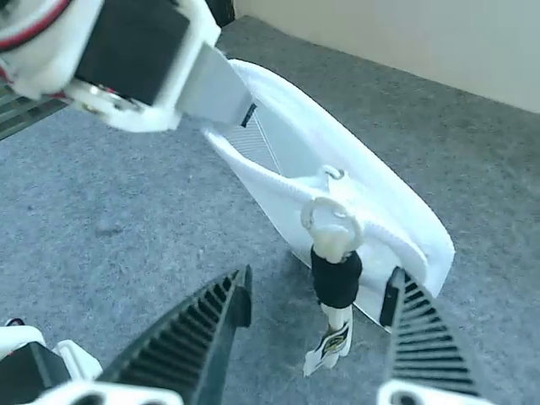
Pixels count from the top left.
Q: Camera distance of pixel column 295, row 374? Report lengths in inches.
A: 11.2
Q: Camera distance of pixel column 257, row 81? Report lengths in inches.
A: 6.4
Q: Camera distance of pixel column 83, row 185? Report lengths in inches.
A: 18.4
Q: Camera distance of pixel column 448, row 211? Report lengths in inches.
A: 14.5
Q: Camera distance of pixel column 419, row 170? Report lengths in inches.
A: 16.2
